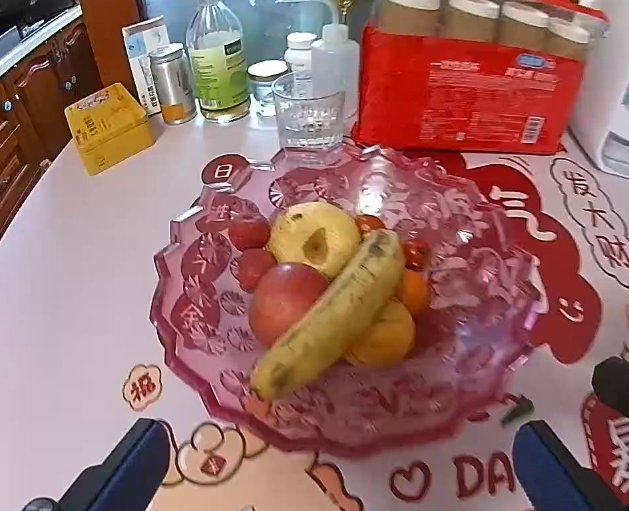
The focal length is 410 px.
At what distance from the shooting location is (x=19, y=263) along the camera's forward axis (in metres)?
0.395

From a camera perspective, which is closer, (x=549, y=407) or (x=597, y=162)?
(x=549, y=407)

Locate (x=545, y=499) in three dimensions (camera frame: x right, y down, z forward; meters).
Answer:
(0.057, 0.059, 0.076)

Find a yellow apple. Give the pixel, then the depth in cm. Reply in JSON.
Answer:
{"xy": [313, 240], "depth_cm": 31.3}

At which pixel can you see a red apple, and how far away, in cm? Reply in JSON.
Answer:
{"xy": [283, 300], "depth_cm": 26.3}

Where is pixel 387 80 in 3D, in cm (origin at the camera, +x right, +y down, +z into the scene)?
(7.5, -18.8, 40.5)

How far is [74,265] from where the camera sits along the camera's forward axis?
1.263 ft

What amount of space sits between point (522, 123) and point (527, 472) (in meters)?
0.465

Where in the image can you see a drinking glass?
(309, 114)

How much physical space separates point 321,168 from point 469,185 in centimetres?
13.4

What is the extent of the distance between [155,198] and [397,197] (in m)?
0.270

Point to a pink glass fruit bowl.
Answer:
[479, 337]

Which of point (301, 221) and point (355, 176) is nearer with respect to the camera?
point (301, 221)

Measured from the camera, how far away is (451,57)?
378 mm

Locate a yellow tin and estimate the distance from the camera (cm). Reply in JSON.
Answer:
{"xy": [110, 127], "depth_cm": 47.7}

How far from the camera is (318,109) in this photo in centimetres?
42.0

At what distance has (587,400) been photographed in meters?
0.267

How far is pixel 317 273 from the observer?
0.919ft

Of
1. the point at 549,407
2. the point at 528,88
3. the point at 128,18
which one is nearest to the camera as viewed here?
the point at 549,407

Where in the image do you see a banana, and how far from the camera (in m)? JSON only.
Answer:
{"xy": [333, 317], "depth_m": 0.229}

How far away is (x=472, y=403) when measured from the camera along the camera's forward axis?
209 mm

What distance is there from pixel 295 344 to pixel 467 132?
360 millimetres

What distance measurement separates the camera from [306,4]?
46.5cm
